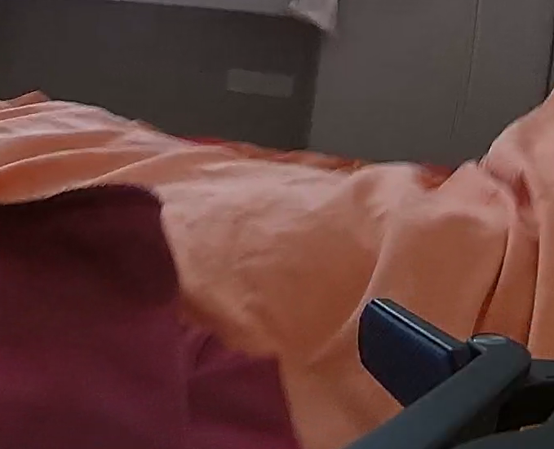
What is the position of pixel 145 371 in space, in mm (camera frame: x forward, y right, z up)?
(225, -49, -58)

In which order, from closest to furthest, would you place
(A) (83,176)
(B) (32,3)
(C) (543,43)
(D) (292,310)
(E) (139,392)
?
(E) (139,392) → (D) (292,310) → (A) (83,176) → (C) (543,43) → (B) (32,3)

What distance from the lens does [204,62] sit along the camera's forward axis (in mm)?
2229

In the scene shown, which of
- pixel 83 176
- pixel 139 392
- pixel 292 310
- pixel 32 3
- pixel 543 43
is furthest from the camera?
pixel 32 3

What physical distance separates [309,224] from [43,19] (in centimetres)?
212.8

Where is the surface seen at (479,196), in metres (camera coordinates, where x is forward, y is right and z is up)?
(0.502, 0.176, 0.020)

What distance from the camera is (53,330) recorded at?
0.775 feet

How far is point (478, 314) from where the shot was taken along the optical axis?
34.4cm

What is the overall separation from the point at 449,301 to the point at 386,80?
4.897ft

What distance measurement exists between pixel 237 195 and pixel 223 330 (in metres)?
0.176

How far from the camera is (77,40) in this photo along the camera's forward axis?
2.173m

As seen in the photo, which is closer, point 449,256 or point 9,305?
point 9,305

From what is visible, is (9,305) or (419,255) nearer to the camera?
(9,305)

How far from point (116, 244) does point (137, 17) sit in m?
2.076

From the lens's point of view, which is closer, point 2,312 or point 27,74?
point 2,312

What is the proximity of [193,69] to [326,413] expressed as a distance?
2101 millimetres

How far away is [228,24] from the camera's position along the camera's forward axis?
85.84 inches

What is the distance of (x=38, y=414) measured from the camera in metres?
0.192

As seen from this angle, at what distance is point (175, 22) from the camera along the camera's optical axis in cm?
217.1

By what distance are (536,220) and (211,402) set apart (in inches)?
11.77

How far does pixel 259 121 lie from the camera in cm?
228.9

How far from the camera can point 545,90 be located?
1.741m

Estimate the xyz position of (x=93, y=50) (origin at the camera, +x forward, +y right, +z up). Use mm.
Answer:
(2194, -704, 673)
